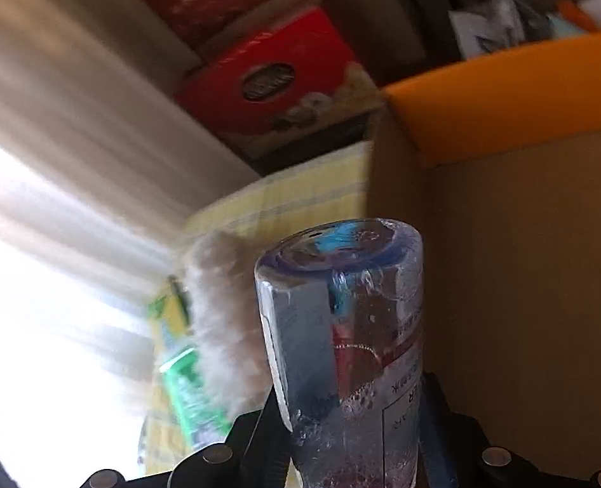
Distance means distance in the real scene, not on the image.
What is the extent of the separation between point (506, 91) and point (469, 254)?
130 millimetres

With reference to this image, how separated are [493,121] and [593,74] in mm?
93

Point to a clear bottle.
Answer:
(347, 365)

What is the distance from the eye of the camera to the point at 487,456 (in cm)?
7.0

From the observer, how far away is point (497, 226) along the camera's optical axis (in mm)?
272

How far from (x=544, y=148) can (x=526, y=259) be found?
0.339 ft

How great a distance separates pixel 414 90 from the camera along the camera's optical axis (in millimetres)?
278

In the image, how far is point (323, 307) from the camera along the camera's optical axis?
74 millimetres

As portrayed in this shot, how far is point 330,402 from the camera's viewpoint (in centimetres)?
8.2

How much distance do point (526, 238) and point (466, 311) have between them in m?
0.07

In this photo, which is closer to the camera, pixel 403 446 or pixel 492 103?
pixel 403 446

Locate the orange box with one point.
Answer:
(588, 315)

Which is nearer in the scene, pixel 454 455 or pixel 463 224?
pixel 454 455

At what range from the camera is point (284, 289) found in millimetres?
76

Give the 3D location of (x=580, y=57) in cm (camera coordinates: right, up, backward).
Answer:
(19.2, 14.1, -20.3)

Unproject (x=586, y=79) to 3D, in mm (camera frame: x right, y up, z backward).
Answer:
(202, 129, -213)

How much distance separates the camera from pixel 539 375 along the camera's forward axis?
0.20m

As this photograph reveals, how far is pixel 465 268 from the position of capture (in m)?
0.28

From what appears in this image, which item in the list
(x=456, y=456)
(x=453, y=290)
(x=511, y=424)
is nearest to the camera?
(x=456, y=456)
